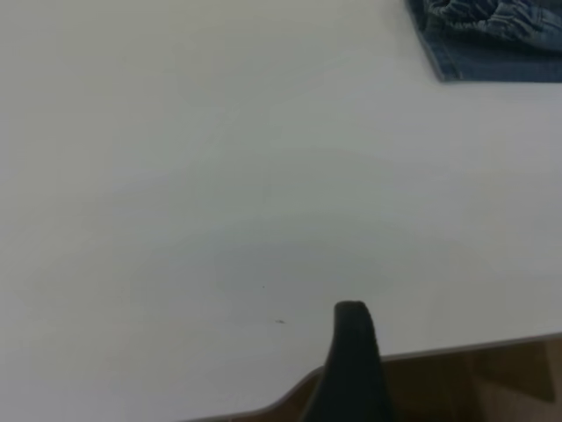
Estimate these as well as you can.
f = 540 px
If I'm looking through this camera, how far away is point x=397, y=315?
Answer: ~365 mm
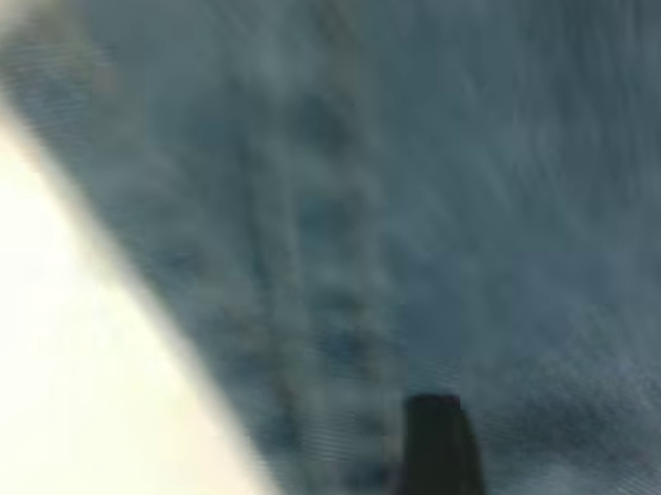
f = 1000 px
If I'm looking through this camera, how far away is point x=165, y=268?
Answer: ~197 mm
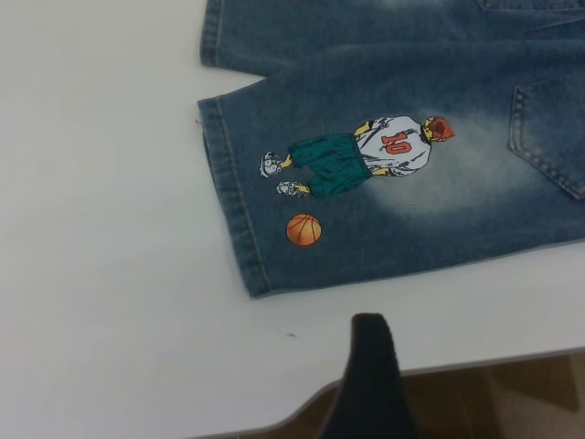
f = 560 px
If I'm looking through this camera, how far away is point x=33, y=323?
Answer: ~399 mm
